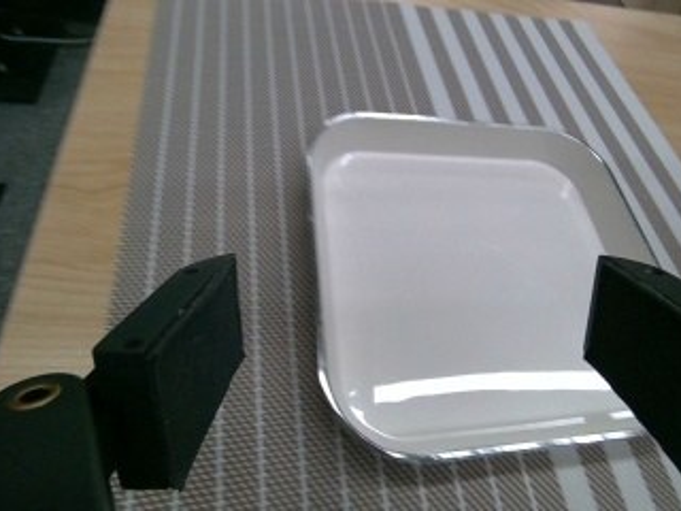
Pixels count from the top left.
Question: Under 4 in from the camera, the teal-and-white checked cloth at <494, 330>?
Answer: can't see any teal-and-white checked cloth

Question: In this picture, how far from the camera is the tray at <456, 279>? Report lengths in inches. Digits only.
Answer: 7.7

